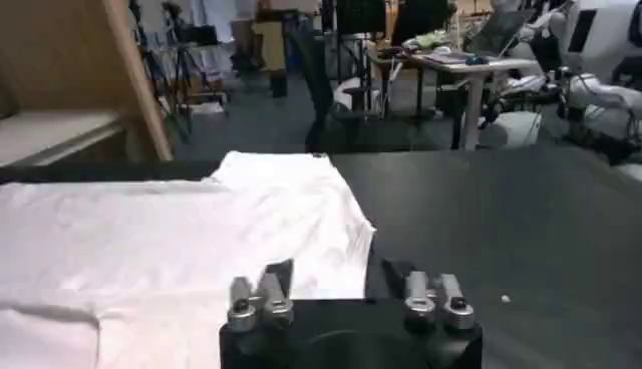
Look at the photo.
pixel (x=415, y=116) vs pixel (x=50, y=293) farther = Pixel (x=415, y=116)
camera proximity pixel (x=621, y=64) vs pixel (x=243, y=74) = Pixel (x=621, y=64)
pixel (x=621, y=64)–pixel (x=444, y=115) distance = 2.2 m
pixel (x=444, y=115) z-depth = 3.5 m
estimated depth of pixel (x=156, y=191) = 0.5 m
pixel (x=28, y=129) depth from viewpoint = 1.0 m
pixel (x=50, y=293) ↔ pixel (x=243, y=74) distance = 6.2 m
